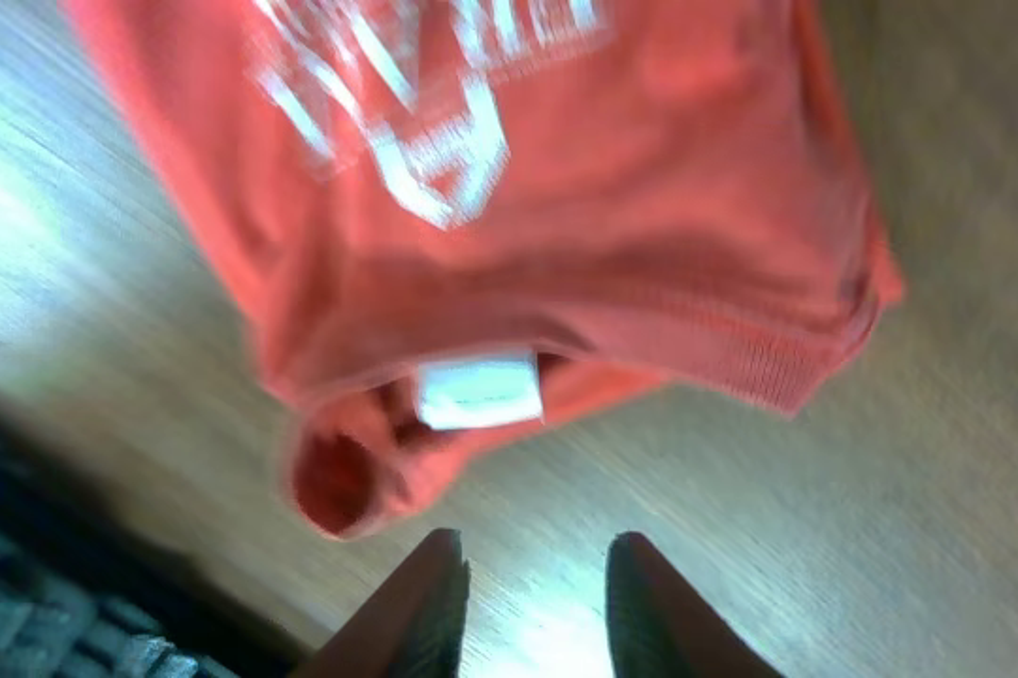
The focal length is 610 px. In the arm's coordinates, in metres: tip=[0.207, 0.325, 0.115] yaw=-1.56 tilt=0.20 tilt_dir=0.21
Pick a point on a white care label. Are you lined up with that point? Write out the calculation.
White care label: pixel (477, 392)
Going straight down, the gripper lands at: (545, 402)
Error right in the picture ≈ -0.019 m
Error up in the picture ≈ 0.003 m
Picture right, in the arm's axes = (cos(yaw), sin(yaw)) = (cos(-1.56), sin(-1.56)) = (0.011, -1.000)
Picture up, in the arm's axes = (-sin(yaw), cos(yaw)) = (1.000, 0.011)
Move = error right · picture right + error up · picture up = -0.019 · (0.011, -1.000) + 0.003 · (1.000, 0.011) = (0.003, 0.019) m
New position = tip + move = (0.207, 0.325) + (0.003, 0.019) = (0.210, 0.344) m
Length of the move = √(0.003² + 0.019²) = 0.019 m
Lined up (within 0.02 m)? 0.019 < 0.02, so yes
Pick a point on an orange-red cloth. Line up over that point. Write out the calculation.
Orange-red cloth: pixel (477, 177)
Going straight down, the gripper lands at: (545, 402)
Error right in the picture ≈ -0.018 m
Error up in the picture ≈ 0.059 m
Picture right, in the arm's axes = (cos(yaw), sin(yaw)) = (cos(-1.56), sin(-1.56)) = (0.011, -1.000)
Picture up, in the arm's axes = (-sin(yaw), cos(yaw)) = (1.000, 0.011)
Move = error right · picture right + error up · picture up = -0.018 · (0.011, -1.000) + 0.059 · (1.000, 0.011) = (0.059, 0.019) m
New position = tip + move = (0.207, 0.325) + (0.059, 0.019) = (0.266, 0.344) m
Length of the move = √(0.059² + 0.019²) = 0.062 m
Lined up already (within 0.02 m)? 0.062 ≥ 0.02, so no
